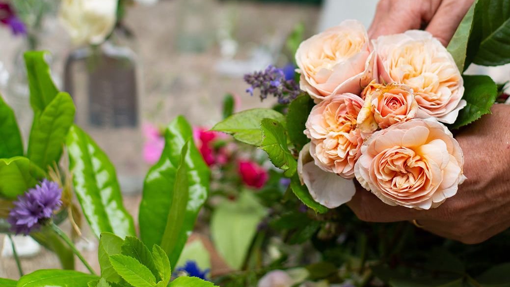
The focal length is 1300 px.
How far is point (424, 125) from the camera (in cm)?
87.5
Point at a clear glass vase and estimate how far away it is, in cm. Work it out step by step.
Position in the image: (110, 105)
Edges: (93, 45), (135, 193)
Apparent size = √((135 − 93)² + (193 − 45)²) = 154 px
True size ≈ 13.8 cm
Distance = focal length × true size ÷ apparent size = 1300 × 13.8 ÷ 154 = 116.5 cm
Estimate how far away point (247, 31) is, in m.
1.450
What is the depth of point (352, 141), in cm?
87.8
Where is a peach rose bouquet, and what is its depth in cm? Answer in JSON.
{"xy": [388, 104], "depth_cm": 88.6}
